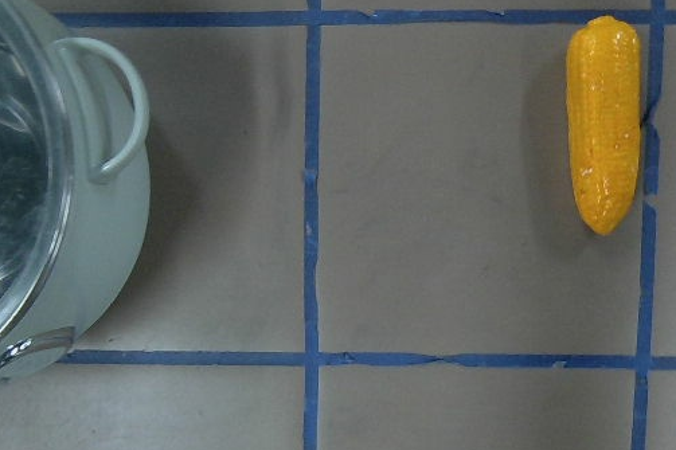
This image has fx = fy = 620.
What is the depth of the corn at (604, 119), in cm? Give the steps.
True size ~ 13.7 cm
Edges: (604, 16), (604, 234)
Apparent size = 234 - 16 = 218 px
Distance = focal length * true size / apparent size = 620 * 13.7 / 218 = 39.0 cm
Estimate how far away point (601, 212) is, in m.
0.402
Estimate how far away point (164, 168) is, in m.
0.437
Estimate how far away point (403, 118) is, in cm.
43.0
